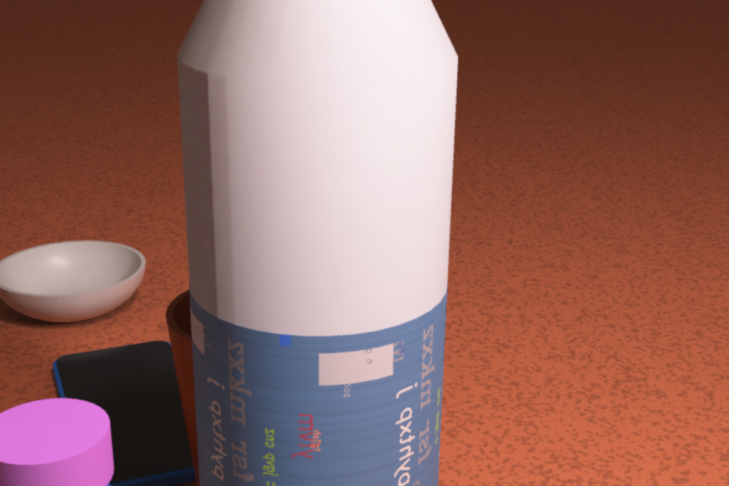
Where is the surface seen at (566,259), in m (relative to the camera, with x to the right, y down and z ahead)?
(0.160, 0.013, 0.787)

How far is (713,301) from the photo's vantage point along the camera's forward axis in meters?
0.714

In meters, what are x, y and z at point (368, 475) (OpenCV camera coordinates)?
(0.001, 0.075, 0.322)

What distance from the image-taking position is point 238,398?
1.034 feet

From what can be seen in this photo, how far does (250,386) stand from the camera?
0.311 meters

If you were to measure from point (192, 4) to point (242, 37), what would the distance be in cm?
201.4

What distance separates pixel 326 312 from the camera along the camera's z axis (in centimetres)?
29.7

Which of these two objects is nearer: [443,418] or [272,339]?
[272,339]

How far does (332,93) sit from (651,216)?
0.669 meters

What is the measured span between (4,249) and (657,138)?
0.733 metres

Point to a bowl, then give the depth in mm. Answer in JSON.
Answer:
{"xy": [71, 277], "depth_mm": 716}

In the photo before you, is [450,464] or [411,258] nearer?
[411,258]

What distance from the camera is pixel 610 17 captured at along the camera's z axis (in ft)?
6.901

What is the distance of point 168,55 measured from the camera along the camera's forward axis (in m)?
1.609

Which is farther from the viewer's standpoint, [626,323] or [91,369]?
[626,323]

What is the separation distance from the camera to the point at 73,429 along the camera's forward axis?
237 millimetres

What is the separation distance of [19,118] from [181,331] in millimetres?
882

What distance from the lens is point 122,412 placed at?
541 mm
